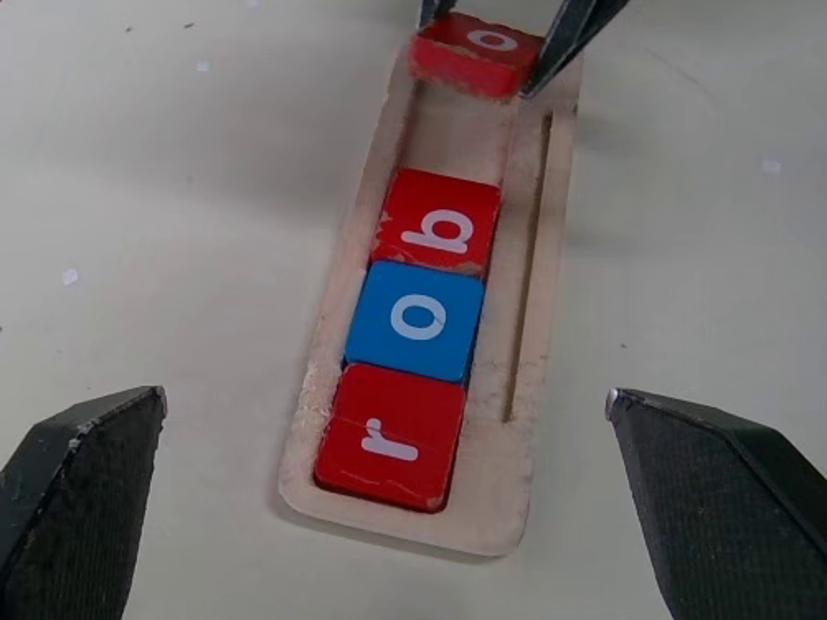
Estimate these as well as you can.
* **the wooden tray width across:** 60mm
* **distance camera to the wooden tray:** 172mm
